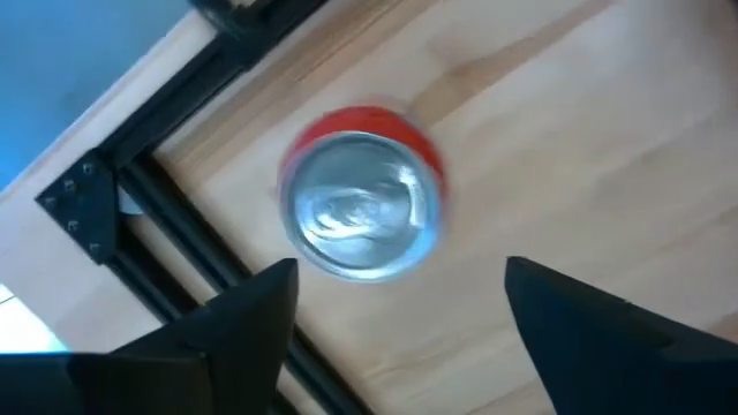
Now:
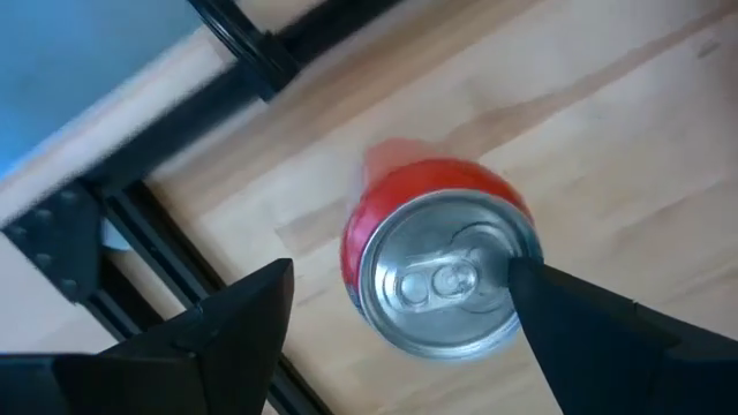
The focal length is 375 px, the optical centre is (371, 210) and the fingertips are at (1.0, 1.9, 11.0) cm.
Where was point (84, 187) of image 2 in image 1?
[101, 159]
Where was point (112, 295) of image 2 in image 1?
[130, 256]
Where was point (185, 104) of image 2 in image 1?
[176, 76]
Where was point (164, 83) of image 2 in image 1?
[162, 61]
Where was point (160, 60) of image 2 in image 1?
[159, 43]
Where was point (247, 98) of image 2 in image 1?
[231, 68]
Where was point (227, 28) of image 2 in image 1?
[211, 8]
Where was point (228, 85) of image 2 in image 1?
[213, 57]
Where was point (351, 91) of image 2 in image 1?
[325, 56]
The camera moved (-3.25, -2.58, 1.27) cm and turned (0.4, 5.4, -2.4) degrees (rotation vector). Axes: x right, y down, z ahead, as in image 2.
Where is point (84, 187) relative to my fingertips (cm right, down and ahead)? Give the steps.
In image 1: (101, 159)
Lens distortion: small
Without the rotation = (101, 159) rotated by (-0.4, -5.4, 2.4) degrees = (46, 145)
Disparity in y = 145 - 187 = -42 px
Pixels from centre = 145 - 210 = -65 px
Depth = (focal length * move down - pixels from centre * move ahead) / disparity = (375 * (-2.58) - (-65) * 1.27) / (-42) = (-967.5 - (-82.55)) / (-42) = -884.95 / (-42) = 21.1 cm
Right of the camera ~ -16.4 cm
Down from the camera ~ -1.3 cm
Offset = (right, down, depth) - fingertips = (-16.4, -1.3, 21.1) - (1.0, 1.9, 11.0) = (-17.4, -3.2, 10.1) cm
If I closed now, would that point be between the fingertips? no
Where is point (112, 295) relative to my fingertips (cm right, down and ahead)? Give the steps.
In image 1: (130, 256)
Lens distortion: small
Without the rotation = (130, 256) rotated by (-0.4, -5.4, 2.4) degrees = (74, 250)
Disparity in y = 250 - 295 = -45 px
Pixels from centre = 250 - 210 = 40 px
Depth = (focal length * move down - pixels from centre * move ahead) / disparity = (375 * (-2.58) - 40 * 1.27) / (-45) = (-967.5 - 50.8) / (-45) = -1018.3 / (-45) = 22.6 cm
Right of the camera ~ -15.8 cm
Down from the camera ~ 5.2 cm
Offset = (right, down, depth) - fingertips = (-15.8, 5.2, 22.6) - (1.0, 1.9, 11.0) = (-16.8, 3.3, 11.6) cm
If I closed now, would that point be between the fingertips? no
